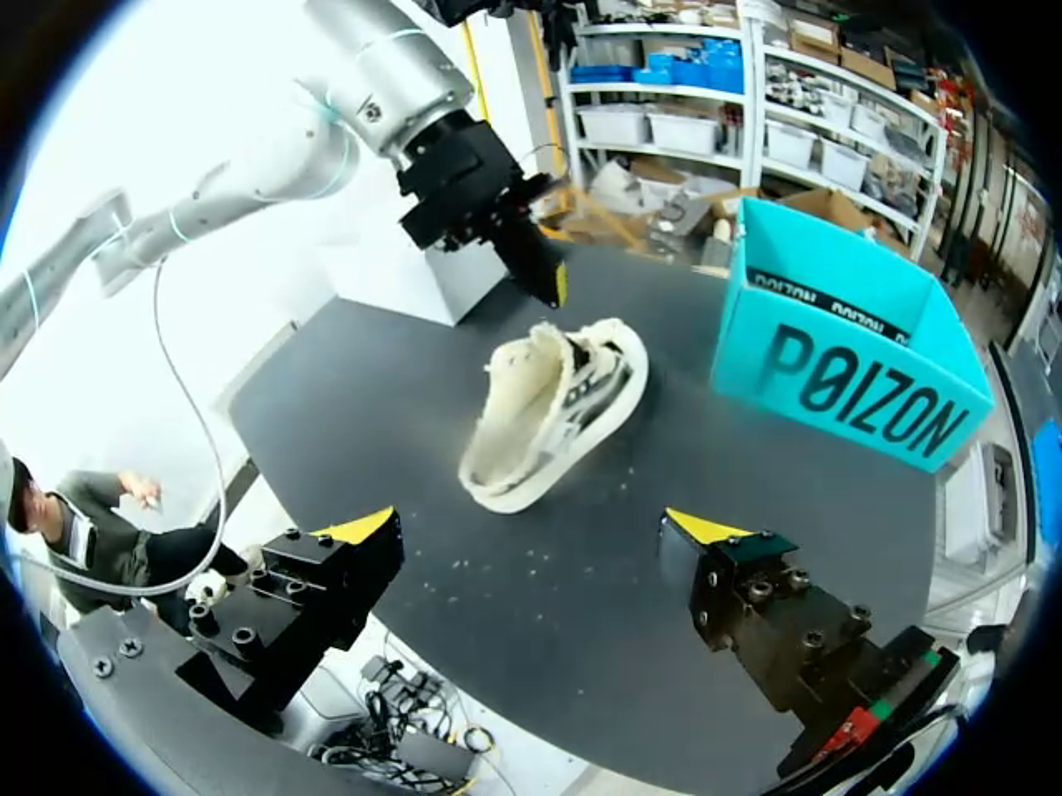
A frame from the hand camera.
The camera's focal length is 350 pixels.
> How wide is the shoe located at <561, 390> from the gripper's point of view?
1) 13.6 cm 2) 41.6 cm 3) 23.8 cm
1) 13.6 cm
